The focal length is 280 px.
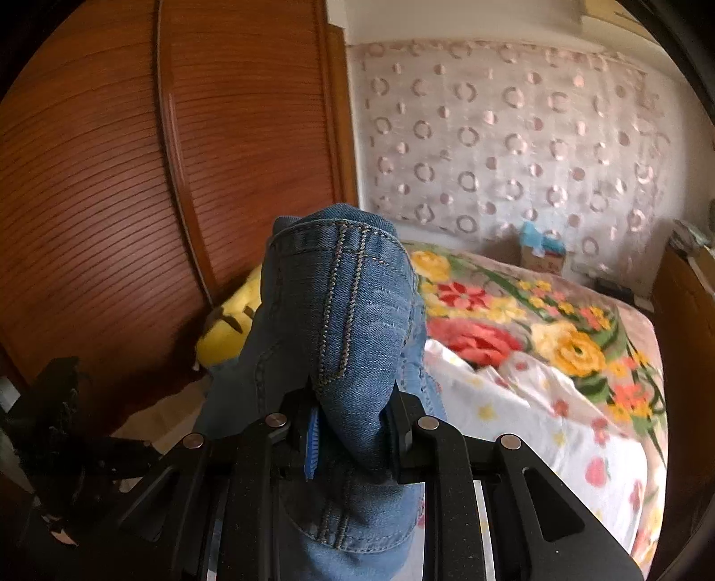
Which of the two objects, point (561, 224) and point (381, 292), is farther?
point (561, 224)

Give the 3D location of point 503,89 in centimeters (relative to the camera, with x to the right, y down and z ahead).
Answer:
(94.6, -127.5, 113.8)

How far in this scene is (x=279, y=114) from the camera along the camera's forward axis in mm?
793

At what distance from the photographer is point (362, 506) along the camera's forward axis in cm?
8.3

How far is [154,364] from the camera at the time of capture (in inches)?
27.22

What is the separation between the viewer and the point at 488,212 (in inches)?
65.26

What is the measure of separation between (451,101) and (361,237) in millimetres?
1908

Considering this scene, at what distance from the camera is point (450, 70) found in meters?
1.247

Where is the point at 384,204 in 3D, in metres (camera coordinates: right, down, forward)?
(0.278, -0.733, 2.109)

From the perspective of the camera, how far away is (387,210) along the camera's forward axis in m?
2.122

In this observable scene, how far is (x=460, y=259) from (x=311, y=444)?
1295 millimetres

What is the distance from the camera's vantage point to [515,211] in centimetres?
154.0

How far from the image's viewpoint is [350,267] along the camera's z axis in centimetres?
9.1

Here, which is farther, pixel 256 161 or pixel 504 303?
pixel 504 303

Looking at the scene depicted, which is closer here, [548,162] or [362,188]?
[548,162]

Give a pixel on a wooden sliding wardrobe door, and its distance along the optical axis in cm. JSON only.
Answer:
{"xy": [134, 201], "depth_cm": 53.3}

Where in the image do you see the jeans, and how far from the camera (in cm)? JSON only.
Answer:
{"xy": [339, 313], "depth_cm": 8.8}

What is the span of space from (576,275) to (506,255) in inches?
22.20

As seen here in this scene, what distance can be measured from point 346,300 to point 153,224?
2.544 feet

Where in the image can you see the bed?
[536,402]
